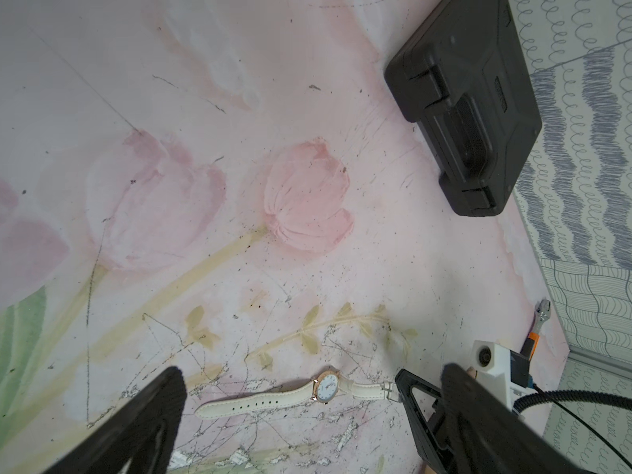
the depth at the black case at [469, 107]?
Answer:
0.308 m
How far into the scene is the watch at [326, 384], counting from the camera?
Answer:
0.297 m
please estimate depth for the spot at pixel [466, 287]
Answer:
0.437 m
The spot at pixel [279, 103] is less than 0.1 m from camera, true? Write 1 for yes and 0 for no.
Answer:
0
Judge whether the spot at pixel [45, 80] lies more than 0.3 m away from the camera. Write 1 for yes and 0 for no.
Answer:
0
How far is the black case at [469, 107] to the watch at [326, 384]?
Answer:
0.337 m
